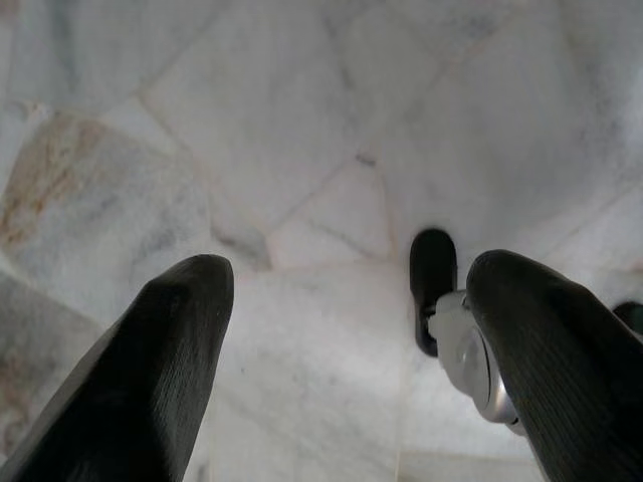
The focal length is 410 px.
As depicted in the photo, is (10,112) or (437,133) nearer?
(437,133)

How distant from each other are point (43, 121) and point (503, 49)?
0.78 metres

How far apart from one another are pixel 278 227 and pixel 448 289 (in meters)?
0.29

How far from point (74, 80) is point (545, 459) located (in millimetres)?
849

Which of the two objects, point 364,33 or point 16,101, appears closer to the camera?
point 364,33

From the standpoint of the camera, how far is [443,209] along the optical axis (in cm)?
64.1

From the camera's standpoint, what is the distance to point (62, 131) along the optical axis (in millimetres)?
708

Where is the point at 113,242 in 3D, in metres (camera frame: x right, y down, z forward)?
(-0.370, 0.003, 0.710)

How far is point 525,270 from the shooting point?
0.282ft

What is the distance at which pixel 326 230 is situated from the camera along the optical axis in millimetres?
665

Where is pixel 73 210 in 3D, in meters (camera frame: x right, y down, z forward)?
(-0.443, -0.054, 0.715)

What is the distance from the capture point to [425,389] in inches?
26.05

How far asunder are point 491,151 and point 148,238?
0.59m

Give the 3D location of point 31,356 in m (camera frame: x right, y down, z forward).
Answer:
(-0.538, 0.214, 0.743)

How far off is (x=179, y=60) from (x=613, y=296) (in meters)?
0.79

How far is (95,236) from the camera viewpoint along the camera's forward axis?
71.4cm

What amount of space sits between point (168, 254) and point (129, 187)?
135mm

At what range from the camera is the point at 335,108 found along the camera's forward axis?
651 millimetres

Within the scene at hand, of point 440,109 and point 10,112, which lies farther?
point 10,112

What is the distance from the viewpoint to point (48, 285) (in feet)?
2.40

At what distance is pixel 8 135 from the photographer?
720 millimetres
